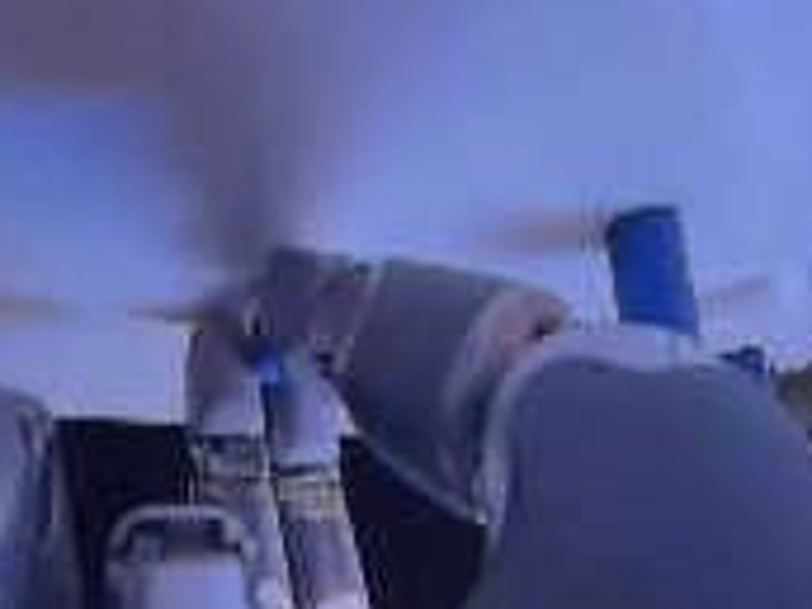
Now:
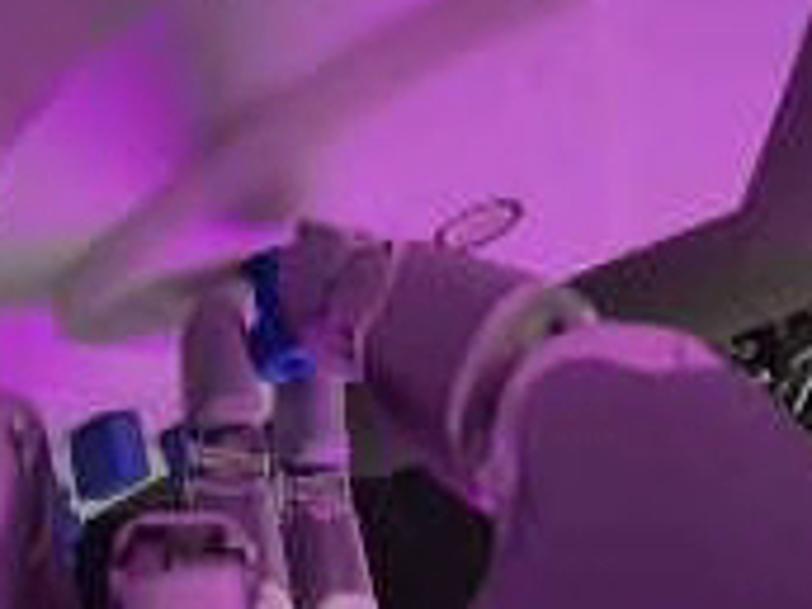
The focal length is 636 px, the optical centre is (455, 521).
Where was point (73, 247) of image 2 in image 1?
out of view
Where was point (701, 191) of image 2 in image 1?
out of view
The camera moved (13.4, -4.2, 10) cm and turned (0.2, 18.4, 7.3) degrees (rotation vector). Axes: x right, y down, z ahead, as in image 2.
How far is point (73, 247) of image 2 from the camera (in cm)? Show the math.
Same point in image 1: out of view, so can't triangulate
Depth ≈ 9.9 cm
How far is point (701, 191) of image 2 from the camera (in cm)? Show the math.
Same point in image 1: out of view, so can't triangulate
Depth ≈ 19.0 cm
